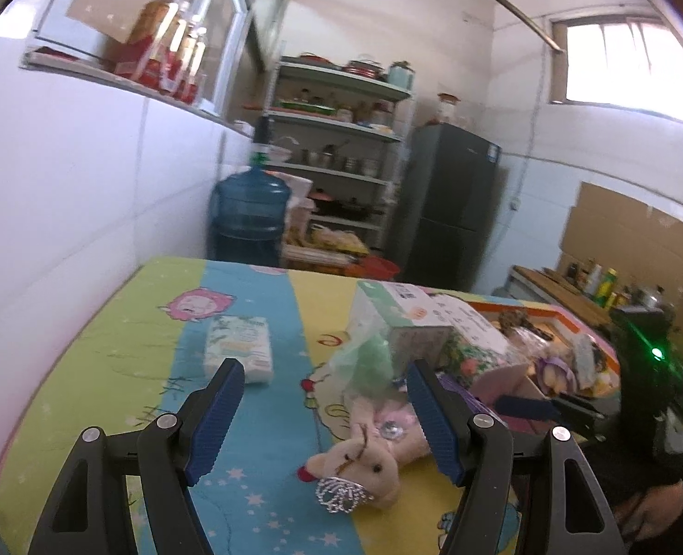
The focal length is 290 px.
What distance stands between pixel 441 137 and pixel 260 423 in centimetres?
200.8

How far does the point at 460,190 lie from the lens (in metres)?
1.88

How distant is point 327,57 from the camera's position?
177.8cm

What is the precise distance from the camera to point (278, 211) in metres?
0.95

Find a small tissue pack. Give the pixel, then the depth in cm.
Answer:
(241,347), 21.8 cm

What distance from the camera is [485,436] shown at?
0.06 m

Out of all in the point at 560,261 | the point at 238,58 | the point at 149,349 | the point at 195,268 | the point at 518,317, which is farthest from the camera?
the point at 560,261

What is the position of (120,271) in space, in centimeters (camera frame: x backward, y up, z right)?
(-31.4, 1.2, -30.9)

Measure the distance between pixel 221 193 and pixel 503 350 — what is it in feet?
2.95

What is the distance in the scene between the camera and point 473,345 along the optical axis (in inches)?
9.14

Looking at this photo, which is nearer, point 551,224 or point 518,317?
point 518,317

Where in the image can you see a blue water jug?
(250, 217)

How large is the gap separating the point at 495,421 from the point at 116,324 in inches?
12.71

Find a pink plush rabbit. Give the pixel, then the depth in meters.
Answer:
[371,457], 0.138 meters

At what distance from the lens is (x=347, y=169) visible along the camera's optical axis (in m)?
2.11

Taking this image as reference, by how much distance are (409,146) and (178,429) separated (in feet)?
8.08

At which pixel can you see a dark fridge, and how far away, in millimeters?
(449, 208), 1932 millimeters

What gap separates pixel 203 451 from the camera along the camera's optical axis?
0.07 metres

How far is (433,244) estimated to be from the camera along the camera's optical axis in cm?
201.9

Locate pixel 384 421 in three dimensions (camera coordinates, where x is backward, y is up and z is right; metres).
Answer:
(-0.177, -0.098, 0.030)

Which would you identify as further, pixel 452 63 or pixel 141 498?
pixel 452 63
